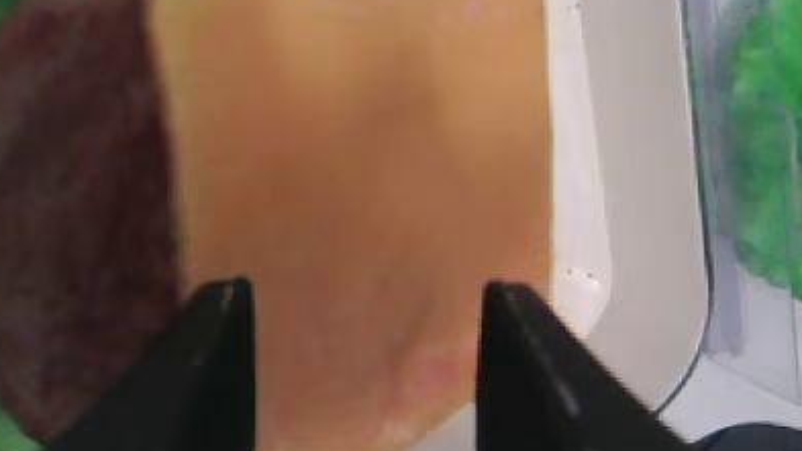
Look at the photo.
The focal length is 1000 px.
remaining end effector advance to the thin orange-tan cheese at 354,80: 0.033 metres
